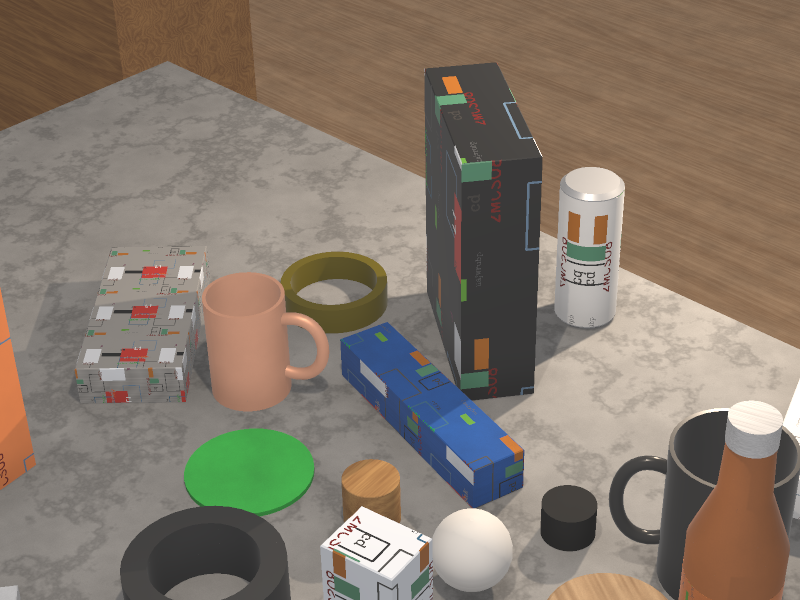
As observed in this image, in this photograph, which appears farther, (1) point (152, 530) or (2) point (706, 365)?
(2) point (706, 365)

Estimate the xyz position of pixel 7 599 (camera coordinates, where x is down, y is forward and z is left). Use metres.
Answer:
(0.205, 1.044, 0.268)

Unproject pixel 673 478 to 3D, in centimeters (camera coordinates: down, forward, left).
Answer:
(11.7, 100.5, -18.0)

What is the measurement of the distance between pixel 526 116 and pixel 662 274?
25.00 inches

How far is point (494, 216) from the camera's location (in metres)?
1.14

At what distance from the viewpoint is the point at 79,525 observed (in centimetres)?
112.3

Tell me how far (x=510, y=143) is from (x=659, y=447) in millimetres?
264

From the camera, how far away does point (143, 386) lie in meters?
1.23

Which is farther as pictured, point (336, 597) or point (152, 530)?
point (152, 530)

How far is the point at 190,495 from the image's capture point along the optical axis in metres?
1.14

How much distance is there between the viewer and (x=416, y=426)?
1.17 m

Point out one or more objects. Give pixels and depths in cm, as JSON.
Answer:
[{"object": "box", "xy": [144, 326], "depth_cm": 126.9}, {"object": "mug", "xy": [254, 341], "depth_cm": 119.2}]

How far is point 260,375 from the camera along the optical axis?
1212 millimetres

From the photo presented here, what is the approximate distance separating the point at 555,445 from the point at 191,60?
5.603 feet

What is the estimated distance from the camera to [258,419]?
122.1 centimetres

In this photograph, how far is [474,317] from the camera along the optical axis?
46.78 inches

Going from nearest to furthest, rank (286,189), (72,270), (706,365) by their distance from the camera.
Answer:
(706,365) < (72,270) < (286,189)

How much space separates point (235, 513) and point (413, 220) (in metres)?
0.48
